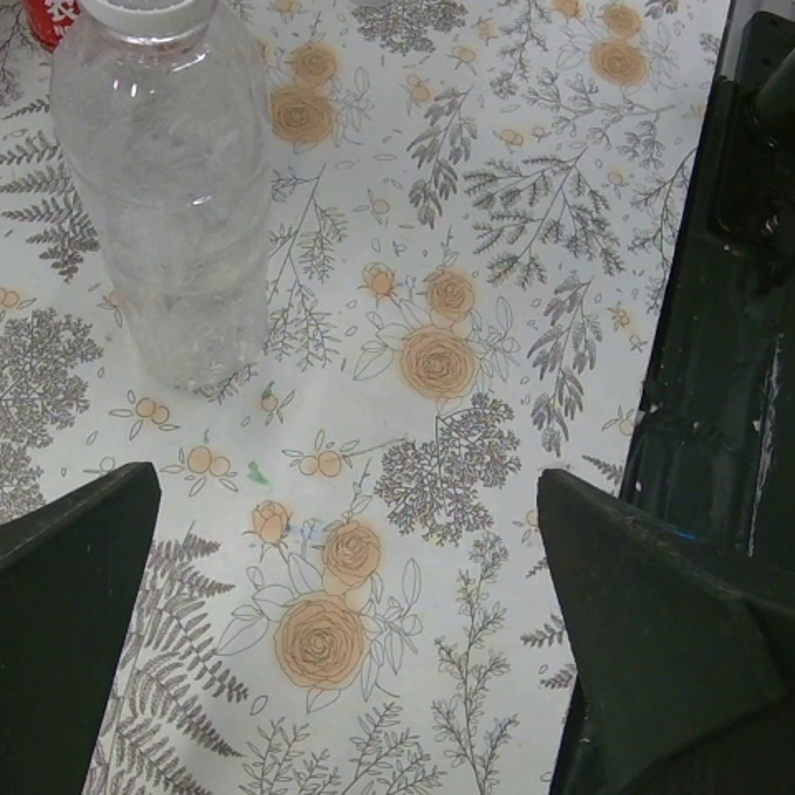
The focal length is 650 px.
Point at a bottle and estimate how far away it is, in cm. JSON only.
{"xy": [159, 98], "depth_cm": 15.8}
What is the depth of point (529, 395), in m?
0.336
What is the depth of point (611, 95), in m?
0.416
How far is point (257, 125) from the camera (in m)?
0.183
